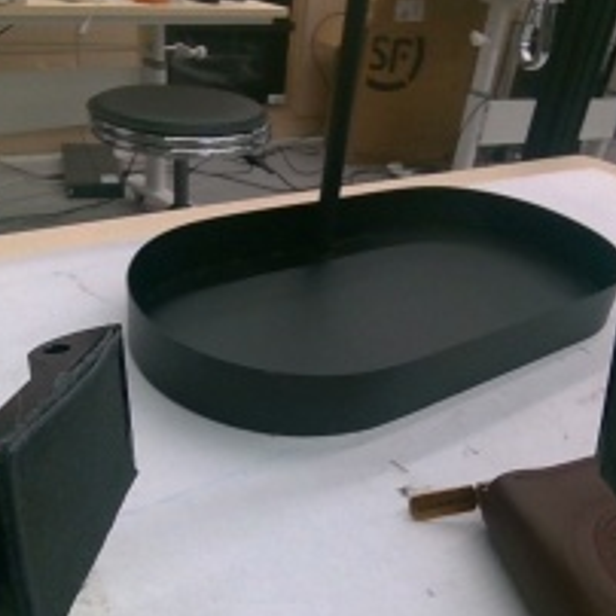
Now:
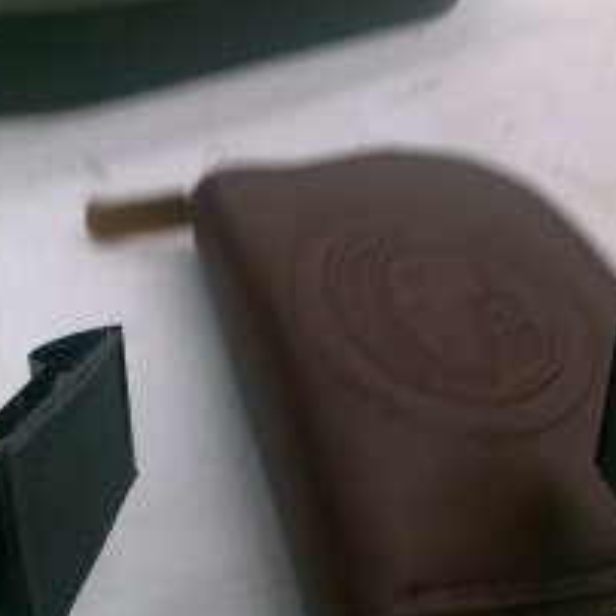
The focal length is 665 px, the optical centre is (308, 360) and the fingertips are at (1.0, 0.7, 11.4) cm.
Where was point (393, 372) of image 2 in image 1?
out of view
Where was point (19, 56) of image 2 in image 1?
[352, 397]
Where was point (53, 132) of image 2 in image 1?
[367, 442]
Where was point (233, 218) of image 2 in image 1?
[520, 504]
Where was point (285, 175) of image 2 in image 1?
[549, 479]
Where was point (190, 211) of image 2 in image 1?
[479, 501]
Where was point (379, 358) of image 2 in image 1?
out of view
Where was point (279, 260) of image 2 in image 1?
[562, 533]
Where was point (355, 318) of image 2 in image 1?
out of view
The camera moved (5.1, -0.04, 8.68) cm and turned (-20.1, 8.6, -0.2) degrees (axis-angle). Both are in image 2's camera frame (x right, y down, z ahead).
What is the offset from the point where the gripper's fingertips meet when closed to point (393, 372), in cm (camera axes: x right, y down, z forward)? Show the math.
Same point in image 1: out of view, so can't triangulate
Estimated depth ≈ 10.1 cm
Right of the camera = (x − centre x) × depth ÷ focal length = (393 − 308) × 10.1 ÷ 665 = 1.3 cm
Down from the camera = (y − centre y) × depth ÷ focal length = (372 − 360) × 10.1 ÷ 665 = 0.2 cm
Offset = (right, down, depth) − fingertips = (1.3, 0.2, 10.1) − (1.0, 0.7, 11.4) = (0.3, -0.5, -1.3) cm
Between the fingers? yes
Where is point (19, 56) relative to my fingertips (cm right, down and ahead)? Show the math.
Same point in image 1: (352, 397)
Lens distortion: small
Without the rotation = (352, 397) rotated by (20.1, -8.6, 0.2) degrees = (251, 157)
Disparity in x = 251 − 19 = 232 px
Pixels from centre = 251 − 308 = -57 px
Depth = (focal length × move right − pixels from centre × move ahead) ÷ disparity = (665 × 5.1 − (-57) × 8.68) ÷ 232 = (3391.5 − (-494.76)) ÷ 232 = 3886.26 ÷ 232 = 16.8 cm
Right of the camera = (x − centre x) × depth ÷ focal length = (19 − 308) × 16.8 ÷ 665 = -7.3 cm
Down from the camera = (y − centre y) × depth ÷ focal length = (56 − 360) × 16.8 ÷ 665 = -7.7 cm
Offset = (right, down, depth) − fingertips = (-7.3, -7.7, 16.8) − (1.0, 0.7, 11.4) = (-8.3, -8.4, 5.4) cm
Between the fingers? no
